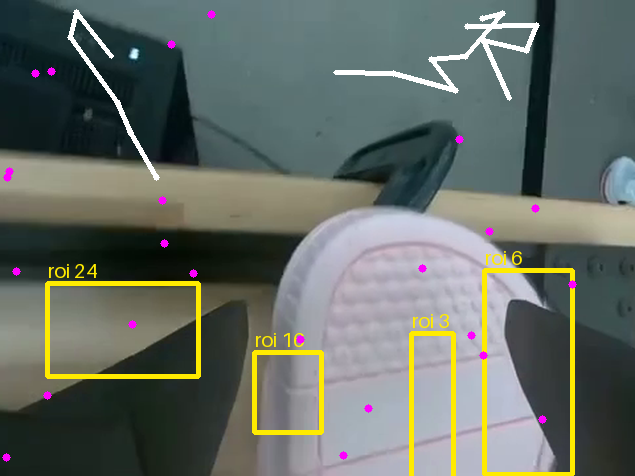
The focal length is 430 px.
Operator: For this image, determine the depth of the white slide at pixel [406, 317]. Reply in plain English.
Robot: I'd say 4.4 inches.
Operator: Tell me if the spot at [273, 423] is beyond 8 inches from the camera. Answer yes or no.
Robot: No.
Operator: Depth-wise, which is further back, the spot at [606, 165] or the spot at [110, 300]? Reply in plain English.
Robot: The spot at [606, 165] is deeper.
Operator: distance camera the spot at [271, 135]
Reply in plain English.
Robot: It's about 39.3 inches away.
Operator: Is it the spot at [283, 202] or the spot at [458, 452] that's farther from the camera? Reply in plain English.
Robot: The spot at [283, 202] lies farther out.
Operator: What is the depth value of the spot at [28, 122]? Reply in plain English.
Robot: The camera is 17.9 inches from the spot at [28, 122].
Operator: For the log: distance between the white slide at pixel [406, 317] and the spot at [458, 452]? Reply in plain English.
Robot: The distance is about 1.8 inches.
